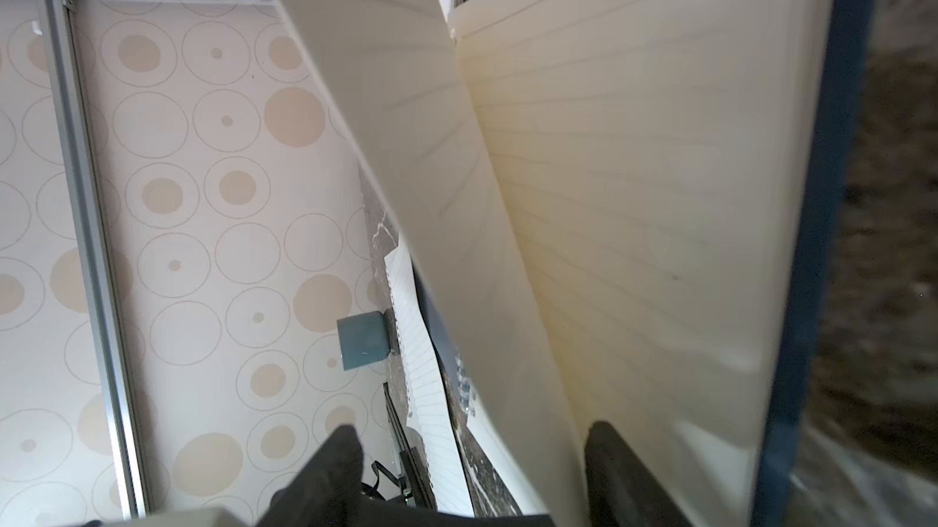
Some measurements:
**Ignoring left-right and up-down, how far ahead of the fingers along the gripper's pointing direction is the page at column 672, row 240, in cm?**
1.5

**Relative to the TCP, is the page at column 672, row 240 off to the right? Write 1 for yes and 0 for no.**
1

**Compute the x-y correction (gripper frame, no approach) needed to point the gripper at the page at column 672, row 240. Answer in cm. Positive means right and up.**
[4.4, 4.4]

